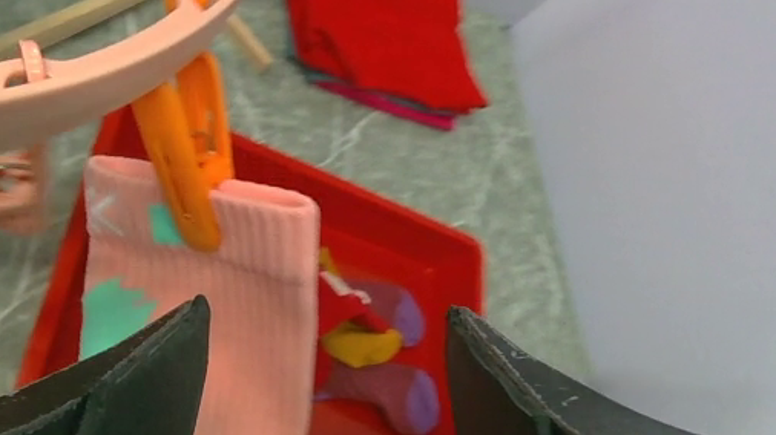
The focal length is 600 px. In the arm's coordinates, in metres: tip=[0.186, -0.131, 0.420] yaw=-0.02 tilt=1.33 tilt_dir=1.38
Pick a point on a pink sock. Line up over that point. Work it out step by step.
Pink sock: pixel (230, 334)
Spot straight below the gripper: (31, 430)
Gap right in the picture ≈ 0.008 m
Gap up in the picture ≈ 0.011 m
Picture right, in the arm's axes = (cos(yaw), sin(yaw)) = (cos(-0.02), sin(-0.02)) = (1.000, -0.020)
Picture up, in the arm's axes = (-sin(yaw), cos(yaw)) = (0.020, 1.000)
Move = gap right * picture right + gap up * picture up = 0.008 * (1.000, -0.020) + 0.011 * (0.020, 1.000) = (0.008, 0.011) m
Target = tip + move = (0.186, -0.131) + (0.008, 0.011) = (0.194, -0.120) m
Length of the move = sqrt(0.008^2 + 0.011^2) = 0.014 m
Already lined up (within 0.02 m)? 0.014 < 0.02, so yes
